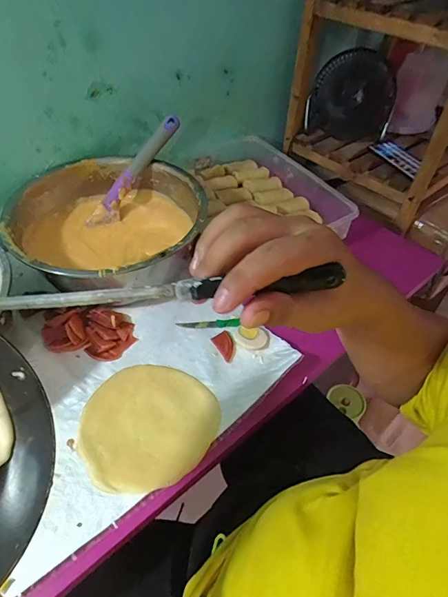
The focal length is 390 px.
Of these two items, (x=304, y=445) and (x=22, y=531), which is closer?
(x=22, y=531)

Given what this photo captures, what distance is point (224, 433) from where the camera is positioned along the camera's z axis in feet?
1.588

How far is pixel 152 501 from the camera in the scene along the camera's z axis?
0.438m

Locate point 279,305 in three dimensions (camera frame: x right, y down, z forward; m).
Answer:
(0.034, 0.004, 0.234)

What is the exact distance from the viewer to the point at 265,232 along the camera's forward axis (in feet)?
0.786

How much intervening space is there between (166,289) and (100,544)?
33.1 cm

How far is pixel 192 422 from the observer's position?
49.8cm

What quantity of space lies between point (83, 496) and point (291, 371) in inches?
11.69

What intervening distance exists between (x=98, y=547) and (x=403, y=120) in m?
0.990

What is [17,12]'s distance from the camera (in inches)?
21.26

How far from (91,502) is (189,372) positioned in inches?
7.79

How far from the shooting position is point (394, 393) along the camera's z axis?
16.59 inches

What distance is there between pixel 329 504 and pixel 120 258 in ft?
1.526

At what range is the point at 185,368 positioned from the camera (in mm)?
555

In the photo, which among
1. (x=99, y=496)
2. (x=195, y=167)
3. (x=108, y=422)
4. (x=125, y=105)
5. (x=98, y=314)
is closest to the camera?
(x=99, y=496)

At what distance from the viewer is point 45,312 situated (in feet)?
1.992

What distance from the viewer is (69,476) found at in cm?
45.1

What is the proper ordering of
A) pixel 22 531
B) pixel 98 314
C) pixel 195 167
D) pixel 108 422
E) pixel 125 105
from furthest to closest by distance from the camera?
pixel 195 167, pixel 125 105, pixel 98 314, pixel 108 422, pixel 22 531

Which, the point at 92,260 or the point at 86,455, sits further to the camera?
the point at 92,260

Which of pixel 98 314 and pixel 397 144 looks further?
pixel 397 144

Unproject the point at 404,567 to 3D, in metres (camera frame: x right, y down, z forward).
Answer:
(0.105, 0.156, 0.224)

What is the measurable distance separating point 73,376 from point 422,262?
0.684 m

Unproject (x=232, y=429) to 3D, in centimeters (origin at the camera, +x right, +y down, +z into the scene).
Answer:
(1.1, 16.5, 48.9)
